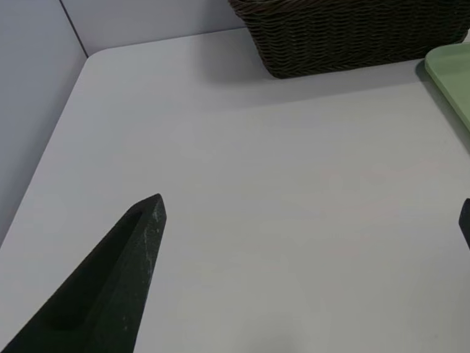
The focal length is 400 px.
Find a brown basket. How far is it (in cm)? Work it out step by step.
Position in the image: (320, 33)
Edges: (252, 36), (464, 36)
Size in pixels = 464 − 252 = 212 px
True size ≈ 24.2 cm
Distance = focal length × true size ÷ size in pixels = 400 × 24.2 ÷ 212 = 45.7 cm
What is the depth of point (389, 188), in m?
0.335
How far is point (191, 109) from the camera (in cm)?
45.0
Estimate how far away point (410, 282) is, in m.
0.274
